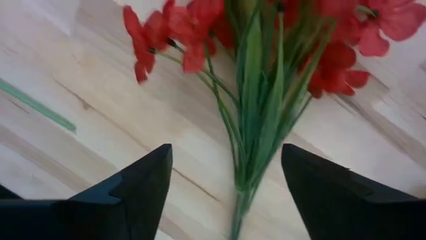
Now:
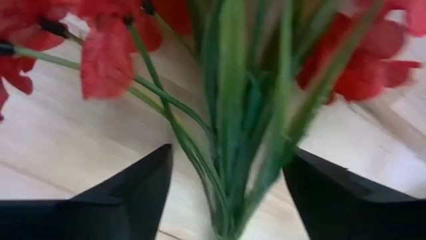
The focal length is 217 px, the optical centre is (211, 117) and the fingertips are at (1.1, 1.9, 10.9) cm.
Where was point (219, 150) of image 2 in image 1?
[242, 120]
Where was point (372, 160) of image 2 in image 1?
[365, 155]
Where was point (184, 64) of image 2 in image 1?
[228, 64]
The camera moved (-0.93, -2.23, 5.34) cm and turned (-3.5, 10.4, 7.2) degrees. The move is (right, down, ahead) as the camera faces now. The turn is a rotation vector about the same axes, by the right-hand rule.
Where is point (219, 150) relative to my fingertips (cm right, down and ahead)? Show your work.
Match in image 1: (242, 120)
Lens distortion: small
Corrected for the turn = (242, 120) rotated by (3.5, -10.4, -7.2) degrees = (202, 105)
Shift in y = 105 - 150 = -45 px
Pixels from centre = 105 - 117 = -12 px
Depth = (focal length * move down - pixels from centre * move ahead) / shift = (217 * (-2.23) - (-12) * 5.34) / (-45) = (-483.91 - (-64.08)) / (-45) = -419.83 / (-45) = 9.3 cm
Right of the camera = (x - centre x) * depth / focal length = (219 - 211) * 9.3 / 217 = 0.3 cm
Down from the camera = (y - centre y) * depth / focal length = (150 - 117) * 9.3 / 217 = 1.4 cm
From the fingertips = (right, down, depth) - fingertips = (0.3, 1.4, 9.3) - (1.1, 1.9, 10.9) = (-0.8, -0.5, -1.6) cm
Between the fingers? yes
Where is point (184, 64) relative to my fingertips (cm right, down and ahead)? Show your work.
Match in image 1: (228, 64)
Lens distortion: small
Corrected for the turn = (228, 64) rotated by (3.5, -10.4, -7.2) degrees = (181, 50)
Shift in y = 50 - 64 = -14 px
Pixels from centre = 50 - 117 = -67 px
Depth = (focal length * move down - pixels from centre * move ahead) / shift = (217 * (-2.23) - (-67) * 5.34) / (-14) = (-483.91 - (-357.78)) / (-14) = -126.13 / (-14) = 9.0 cm
Right of the camera = (x - centre x) * depth / focal length = (184 - 211) * 9.0 / 217 = -1.1 cm
Down from the camera = (y - centre y) * depth / focal length = (64 - 117) * 9.0 / 217 = -2.2 cm
From the fingertips = (right, down, depth) - fingertips = (-1.1, -2.2, 9.0) - (1.1, 1.9, 10.9) = (-2.2, -4.1, -1.9) cm
Between the fingers? no
